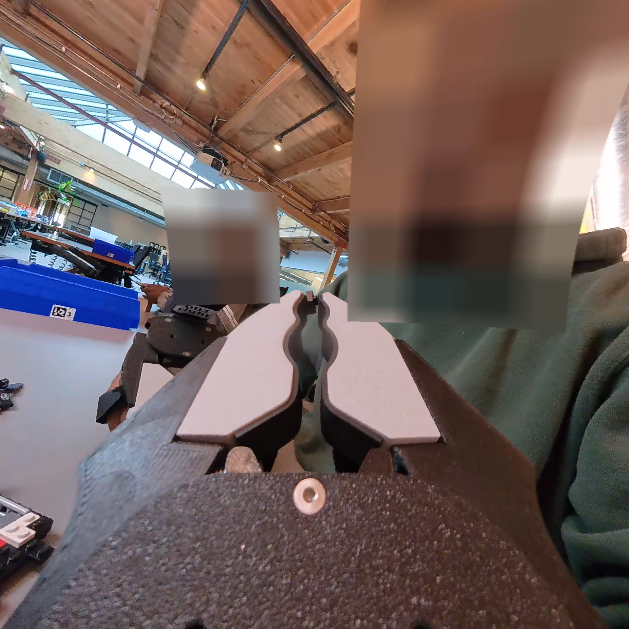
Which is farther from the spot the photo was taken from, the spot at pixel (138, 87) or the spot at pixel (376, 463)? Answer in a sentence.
The spot at pixel (138, 87) is further away.

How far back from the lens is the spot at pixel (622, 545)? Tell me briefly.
About 0.164m from the camera.

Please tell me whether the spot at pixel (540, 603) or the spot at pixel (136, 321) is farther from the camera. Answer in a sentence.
The spot at pixel (136, 321) is the more distant one.

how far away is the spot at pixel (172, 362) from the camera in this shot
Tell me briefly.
About 0.254m from the camera.

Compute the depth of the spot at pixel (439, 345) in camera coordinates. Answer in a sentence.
That's 0.291m.

